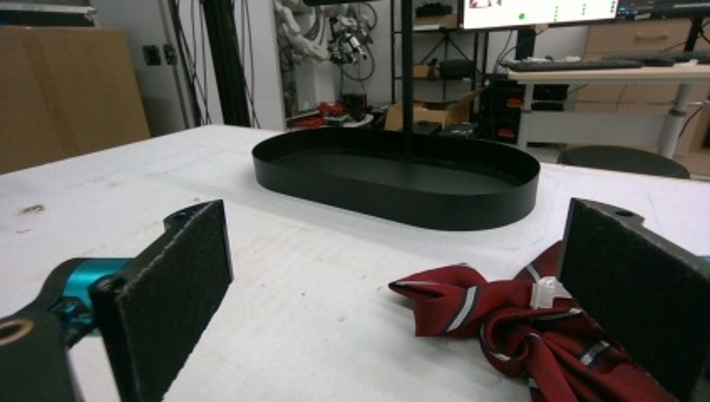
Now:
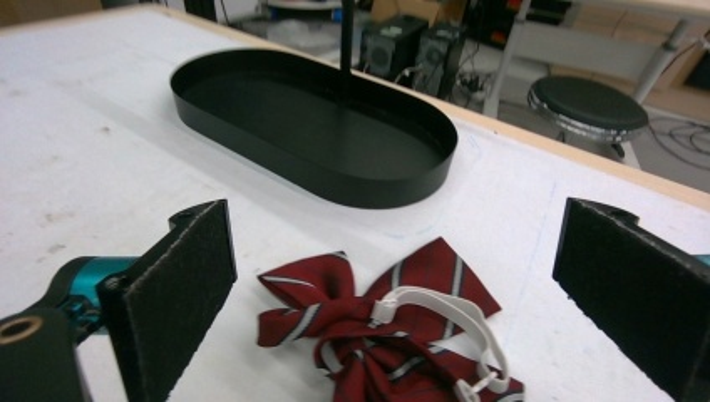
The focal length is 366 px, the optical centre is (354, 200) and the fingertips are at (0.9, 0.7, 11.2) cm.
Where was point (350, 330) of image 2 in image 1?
[519, 311]
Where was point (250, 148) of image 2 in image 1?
[335, 195]
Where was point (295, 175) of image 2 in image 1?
[385, 210]
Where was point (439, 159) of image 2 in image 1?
[522, 183]
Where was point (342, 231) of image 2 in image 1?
[453, 250]
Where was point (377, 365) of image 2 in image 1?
[562, 349]
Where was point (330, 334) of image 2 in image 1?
[500, 315]
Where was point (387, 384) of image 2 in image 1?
[584, 366]
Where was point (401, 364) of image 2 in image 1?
[585, 350]
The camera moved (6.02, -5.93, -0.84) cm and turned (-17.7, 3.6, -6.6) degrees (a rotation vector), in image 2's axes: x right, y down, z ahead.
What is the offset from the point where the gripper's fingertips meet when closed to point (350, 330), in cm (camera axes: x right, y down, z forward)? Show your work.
In image 1: (519, 311)
Lens distortion: small
Without the rotation = (519, 311) rotated by (17.7, -3.6, 6.6) degrees = (478, 209)
Parallax in x = 478 - 350 = 128 px
Pixels from centre = 478 - 354 = 124 px
Depth = (focal length * move right - pixels from centre * move ahead) / parallax = (366 * 6.02 - 124 * (-0.84)) / 128 = (2203.32 - (-104.16)) / 128 = 2307.48 / 128 = 18.0 cm
Right of the camera = (x - centre x) * depth / focal length = (350 - 354) * 18.0 / 366 = -0.2 cm
Down from the camera = (y - centre y) * depth / focal length = (330 - 200) * 18.0 / 366 = 6.4 cm
Offset = (right, down, depth) - fingertips = (-0.2, 6.4, 18.0) - (0.9, 0.7, 11.2) = (-1.1, 5.7, 6.8) cm
If I closed now, would that point be between the fingertips? no
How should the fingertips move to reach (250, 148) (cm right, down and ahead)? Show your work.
In image 1: (335, 195)
Lens distortion: small
Without the rotation = (335, 195) rotated by (17.7, -3.6, 6.6) degrees = (318, 74)
Parallax in y = 74 - 148 = -74 px
Pixels from centre = 74 - 200 = -126 px
Depth = (focal length * move down - pixels from centre * move ahead) / parallax = (366 * (-5.93) - (-126) * (-0.84)) / (-74) = (-2170.38 - 105.84) / (-74) = -2276.22 / (-74) = 30.8 cm
Right of the camera = (x - centre x) * depth / focal length = (250 - 354) * 30.8 / 366 = -8.8 cm
Down from the camera = (y - centre y) * depth / focal length = (148 - 200) * 30.8 / 366 = -4.4 cm
Offset = (right, down, depth) - fingertips = (-8.8, -4.4, 30.8) - (0.9, 0.7, 11.2) = (-9.7, -5.1, 19.6) cm
If I closed now, would that point be between the fingertips? no
